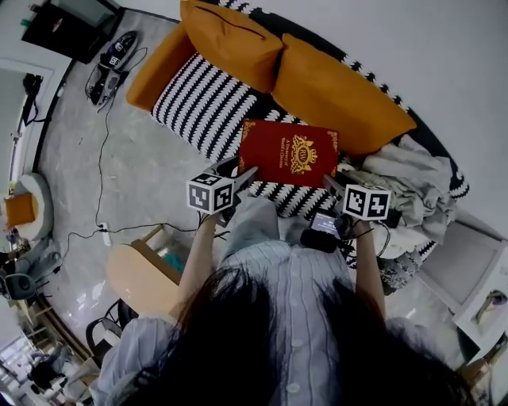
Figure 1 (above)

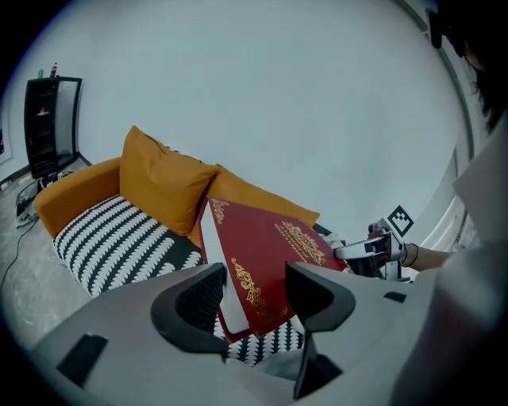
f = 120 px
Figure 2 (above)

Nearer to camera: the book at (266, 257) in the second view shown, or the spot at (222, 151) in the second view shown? the book at (266, 257) in the second view shown
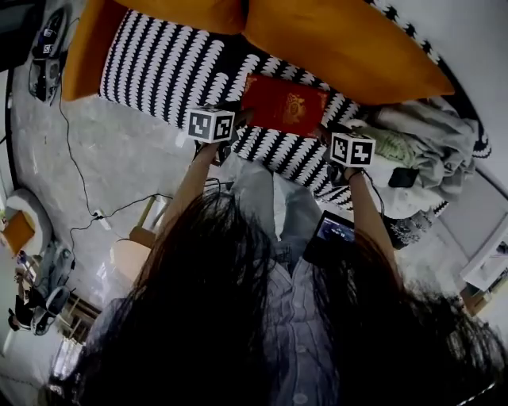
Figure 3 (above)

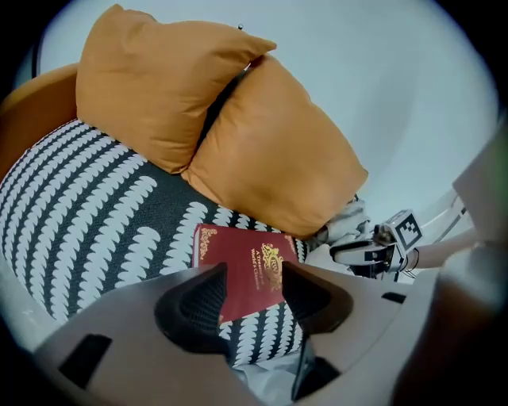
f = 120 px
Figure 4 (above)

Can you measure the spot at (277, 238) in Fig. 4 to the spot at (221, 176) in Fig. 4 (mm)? approx 214 millimetres
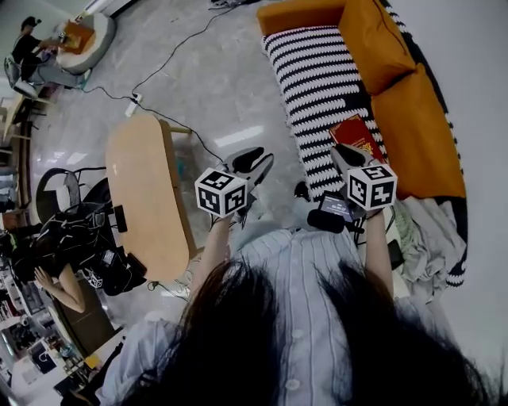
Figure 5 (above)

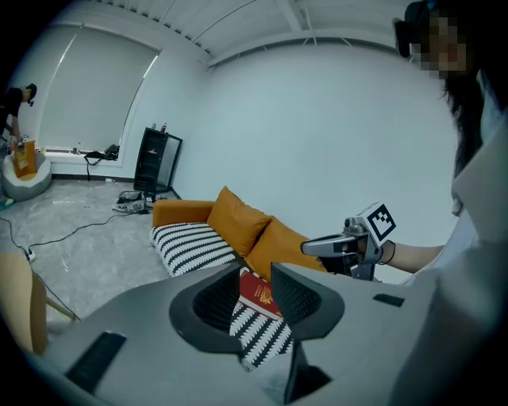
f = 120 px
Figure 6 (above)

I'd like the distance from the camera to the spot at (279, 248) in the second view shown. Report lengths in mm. Roughly 141 millimetres.
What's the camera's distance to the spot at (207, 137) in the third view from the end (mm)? 235 millimetres from the camera.
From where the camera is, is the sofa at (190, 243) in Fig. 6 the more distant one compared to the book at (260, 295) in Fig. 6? yes
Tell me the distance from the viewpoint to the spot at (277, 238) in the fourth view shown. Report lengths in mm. Around 313 millimetres.
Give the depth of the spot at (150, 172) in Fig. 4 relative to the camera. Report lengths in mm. 223 millimetres or so.
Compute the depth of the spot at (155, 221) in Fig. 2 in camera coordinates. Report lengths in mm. 476 millimetres from the camera.
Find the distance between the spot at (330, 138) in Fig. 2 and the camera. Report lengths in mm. I'd estimate 446 millimetres.
